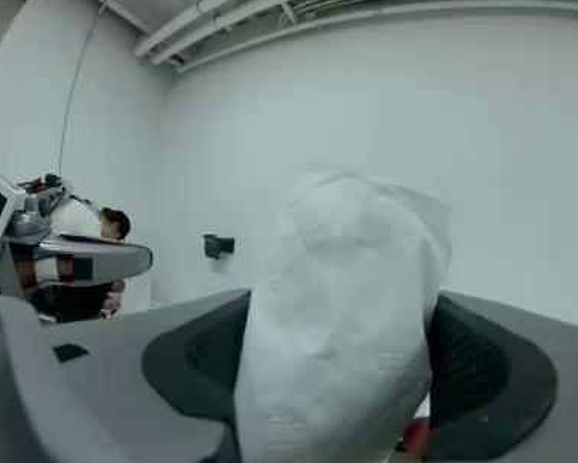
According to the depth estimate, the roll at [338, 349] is 8.3cm from the camera.
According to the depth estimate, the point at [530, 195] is 61.2cm from the camera.
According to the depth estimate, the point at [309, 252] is 9.2cm from the camera.
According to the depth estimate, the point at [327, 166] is 109.7cm from the camera.
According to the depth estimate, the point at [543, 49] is 44.0cm from the camera.
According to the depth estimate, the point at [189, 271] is 166.1cm from the camera.
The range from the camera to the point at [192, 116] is 173.1cm.
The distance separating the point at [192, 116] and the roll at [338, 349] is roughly 207.7cm.
